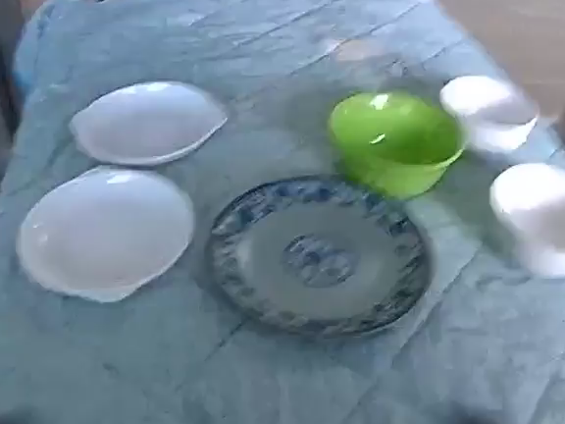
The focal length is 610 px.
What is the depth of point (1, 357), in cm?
42.0
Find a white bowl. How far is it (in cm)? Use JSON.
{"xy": [559, 221], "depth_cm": 51.0}
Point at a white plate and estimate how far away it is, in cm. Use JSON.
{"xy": [150, 124], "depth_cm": 63.4}
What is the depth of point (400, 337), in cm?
43.1
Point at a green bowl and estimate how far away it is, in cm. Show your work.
Position in the image: (395, 141)
Opposite edges: (330, 114), (447, 166)
Size in the image = √((447 − 330)² + (166 − 114)²) = 128 px
Actual size ≈ 12.3 cm
Depth = focal length × actual size / size in the image = 610 × 12.3 / 128 = 58.6 cm
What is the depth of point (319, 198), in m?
0.54
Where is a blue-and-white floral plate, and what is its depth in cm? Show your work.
Position in the image: (320, 256)
Opposite edges: (209, 257), (431, 257)
Size in the image = 431 − 209 = 222 px
Actual size ≈ 18.3 cm
Depth = focal length × actual size / size in the image = 610 × 18.3 / 222 = 50.3 cm
